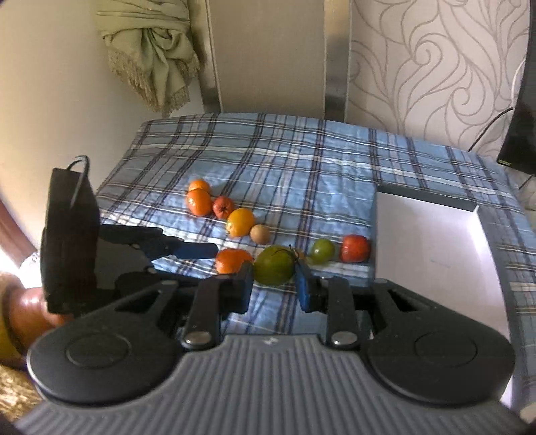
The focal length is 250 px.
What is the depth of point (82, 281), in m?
0.12
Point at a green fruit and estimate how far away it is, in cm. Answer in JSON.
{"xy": [274, 265], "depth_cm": 13.7}
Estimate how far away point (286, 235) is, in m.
0.31
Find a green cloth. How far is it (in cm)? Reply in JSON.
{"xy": [151, 54], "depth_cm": 45.1}
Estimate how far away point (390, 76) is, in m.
0.51
